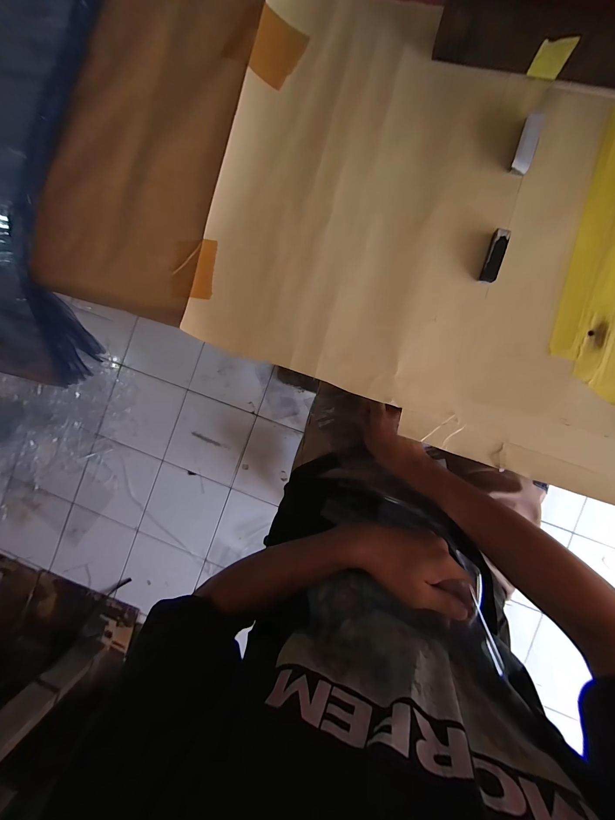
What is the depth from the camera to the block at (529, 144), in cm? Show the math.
Edges: (538, 112), (518, 175)
True span across the view ≈ 4.7 cm
Span in pixels = √((538 − 518)² + (175 − 112)²) = 66 px
Focal length ≈ 300 px
Depth = focal length × true span / span in pixels = 300 × 4.7 / 66 = 21.4 cm
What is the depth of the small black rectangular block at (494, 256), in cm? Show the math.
Edges: (503, 229), (485, 283)
True span across the view ≈ 4.1 cm
Span in pixels = √((503 − 485)² + (283 − 229)²) = 57 px
Depth = focal length × true span / span in pixels = 300 × 4.1 / 57 = 21.6 cm
